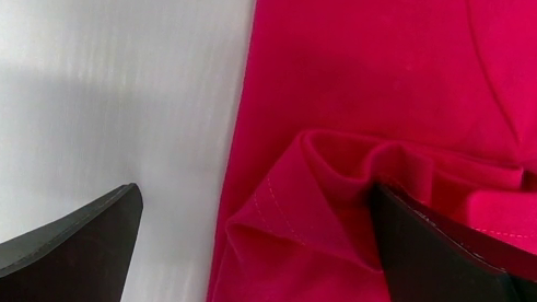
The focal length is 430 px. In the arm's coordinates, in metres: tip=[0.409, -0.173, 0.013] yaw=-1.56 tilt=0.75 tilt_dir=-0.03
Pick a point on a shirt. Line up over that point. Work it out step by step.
Shirt: at (376, 37)
Where the gripper would land: (241, 194)
Gap right in the image ≈ 0.044 m
Gap up in the image ≈ 0.054 m
Image right, in the arm's axes = (cos(yaw), sin(yaw)) = (cos(-1.56), sin(-1.56)) = (0.011, -1.000)
Image up, in the arm's axes = (-sin(yaw), cos(yaw)) = (1.000, 0.011)
Move = gap right × image right + gap up × image up = 0.044 × (0.011, -1.000) + 0.054 × (1.000, 0.011) = (0.054, -0.043) m
New position = tip + move = (0.409, -0.173) + (0.054, -0.043) = (0.463, -0.216) m
Length of the move = √(0.054² + (-0.043)²) = 0.069 m
Already lined up (within 0.02 m)? 0.069 ≥ 0.02, so no
